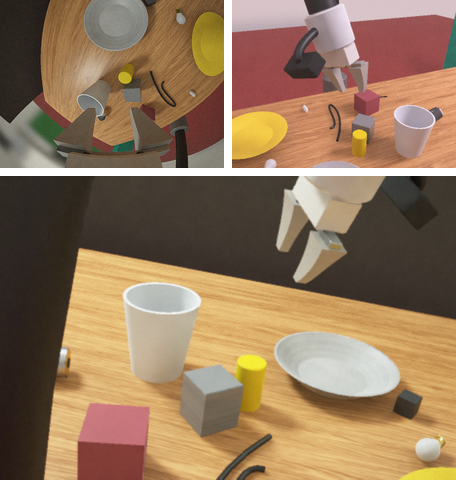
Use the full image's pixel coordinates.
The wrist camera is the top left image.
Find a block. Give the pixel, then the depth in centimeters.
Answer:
(132, 90), 21.3 centimeters

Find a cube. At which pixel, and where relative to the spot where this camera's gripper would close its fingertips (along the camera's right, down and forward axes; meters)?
(149, 2), offset (0.075, -0.195, 0.019)

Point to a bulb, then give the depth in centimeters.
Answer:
(179,16), 11.3 centimeters

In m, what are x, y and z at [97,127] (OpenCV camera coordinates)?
(-0.084, 0.258, 0.491)

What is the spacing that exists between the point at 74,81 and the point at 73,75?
26mm

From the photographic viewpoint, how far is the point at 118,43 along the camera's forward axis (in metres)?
0.20

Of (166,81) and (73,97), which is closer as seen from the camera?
(166,81)

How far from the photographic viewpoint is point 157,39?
0.578ft

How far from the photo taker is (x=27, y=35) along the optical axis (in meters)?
0.25

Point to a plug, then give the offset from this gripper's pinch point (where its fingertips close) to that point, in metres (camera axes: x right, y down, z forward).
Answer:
(192,94), offset (0.242, -0.001, 0.096)

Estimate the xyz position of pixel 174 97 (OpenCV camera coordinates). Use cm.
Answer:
(19.8, 4.2, 23.7)

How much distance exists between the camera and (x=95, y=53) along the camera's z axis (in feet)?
0.81

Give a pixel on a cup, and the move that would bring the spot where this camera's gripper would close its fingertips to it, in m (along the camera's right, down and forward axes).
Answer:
(97,93), offset (-0.039, -0.006, 0.126)

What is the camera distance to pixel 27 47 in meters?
0.29

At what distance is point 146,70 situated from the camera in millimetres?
227

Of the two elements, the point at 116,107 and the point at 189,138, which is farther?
the point at 189,138

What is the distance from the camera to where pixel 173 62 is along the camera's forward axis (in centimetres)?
18.9

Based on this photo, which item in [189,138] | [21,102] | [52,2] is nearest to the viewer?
[52,2]

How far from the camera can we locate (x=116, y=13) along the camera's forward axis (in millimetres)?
168

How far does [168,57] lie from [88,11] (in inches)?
8.89

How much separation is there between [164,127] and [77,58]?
181.8cm

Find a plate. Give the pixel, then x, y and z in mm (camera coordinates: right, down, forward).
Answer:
[115, 23], at (9, -144, 182)

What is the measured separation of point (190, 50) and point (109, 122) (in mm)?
429
